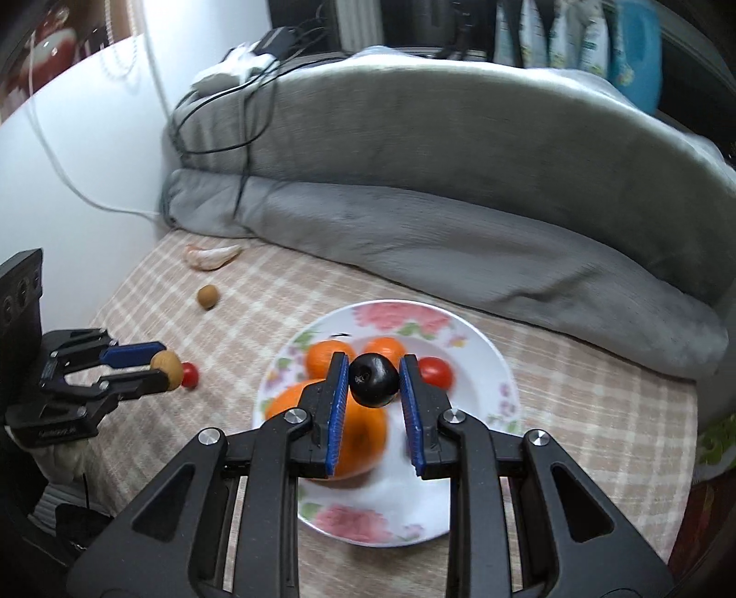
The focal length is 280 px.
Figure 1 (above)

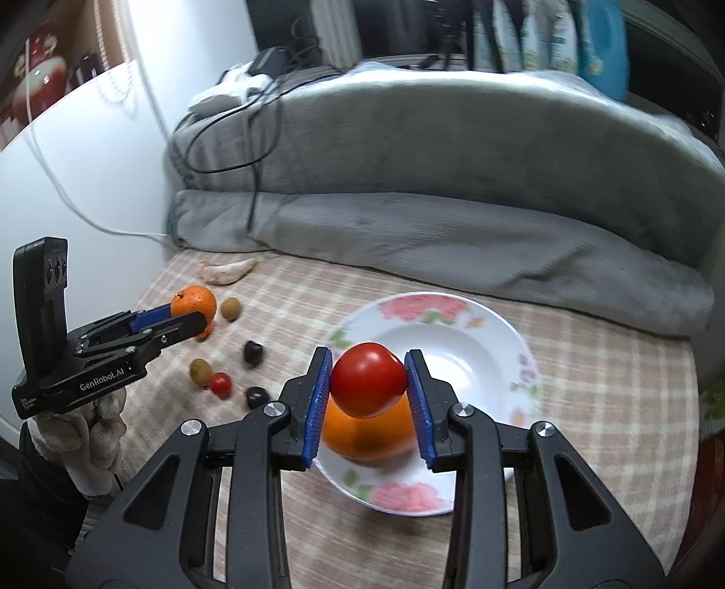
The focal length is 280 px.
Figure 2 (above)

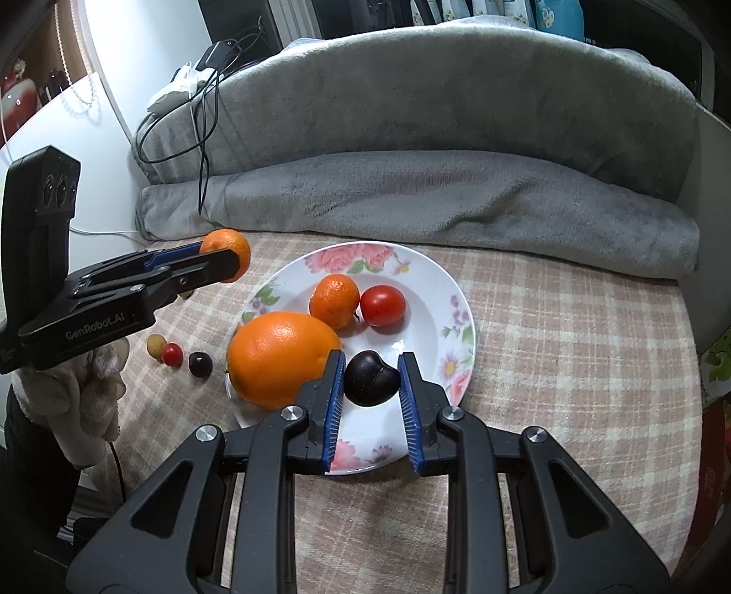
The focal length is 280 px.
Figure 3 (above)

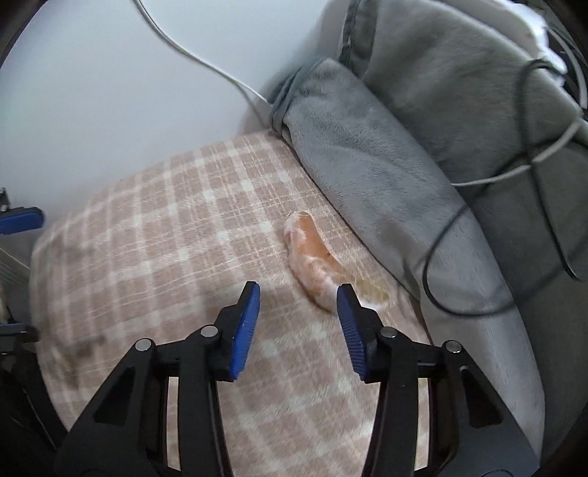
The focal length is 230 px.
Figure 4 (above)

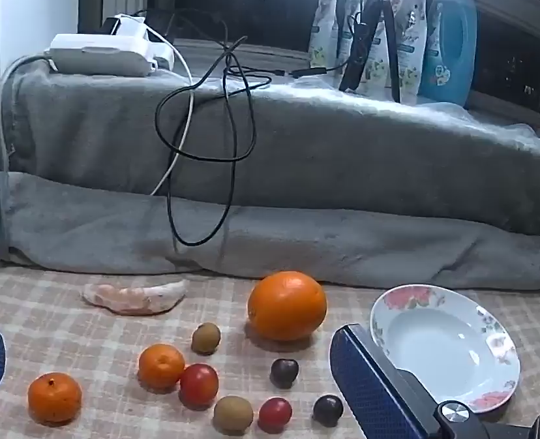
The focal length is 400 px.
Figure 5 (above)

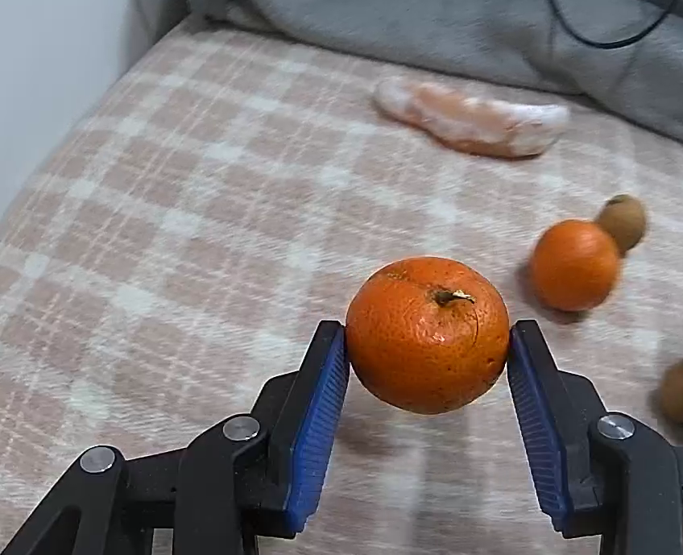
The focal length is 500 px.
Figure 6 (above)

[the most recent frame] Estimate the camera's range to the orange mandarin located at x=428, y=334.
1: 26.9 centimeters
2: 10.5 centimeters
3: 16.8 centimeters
2
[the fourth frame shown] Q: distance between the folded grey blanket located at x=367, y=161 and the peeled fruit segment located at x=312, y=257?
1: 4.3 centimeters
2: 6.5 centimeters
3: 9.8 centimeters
3
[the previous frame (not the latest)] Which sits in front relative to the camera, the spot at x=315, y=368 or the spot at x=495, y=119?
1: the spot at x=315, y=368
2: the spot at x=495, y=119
1
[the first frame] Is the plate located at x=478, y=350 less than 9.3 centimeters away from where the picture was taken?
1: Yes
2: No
2
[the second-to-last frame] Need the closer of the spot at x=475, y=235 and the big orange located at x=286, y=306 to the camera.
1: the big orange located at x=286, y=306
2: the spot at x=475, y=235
1
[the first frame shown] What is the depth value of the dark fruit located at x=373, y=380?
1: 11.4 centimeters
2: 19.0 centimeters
1
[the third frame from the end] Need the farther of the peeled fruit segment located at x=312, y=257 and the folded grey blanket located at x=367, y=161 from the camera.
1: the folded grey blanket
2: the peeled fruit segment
1
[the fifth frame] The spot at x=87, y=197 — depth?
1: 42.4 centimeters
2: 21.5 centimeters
1
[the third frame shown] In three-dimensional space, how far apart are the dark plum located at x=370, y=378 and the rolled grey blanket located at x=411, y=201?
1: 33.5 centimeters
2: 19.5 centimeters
2
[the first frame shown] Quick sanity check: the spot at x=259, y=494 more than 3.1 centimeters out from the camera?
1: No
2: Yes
2
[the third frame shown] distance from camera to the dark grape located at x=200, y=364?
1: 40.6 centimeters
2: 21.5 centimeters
2
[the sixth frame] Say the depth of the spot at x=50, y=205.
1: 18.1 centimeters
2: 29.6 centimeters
1
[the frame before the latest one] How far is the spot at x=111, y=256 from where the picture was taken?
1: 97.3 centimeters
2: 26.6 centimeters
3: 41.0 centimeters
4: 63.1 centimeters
3
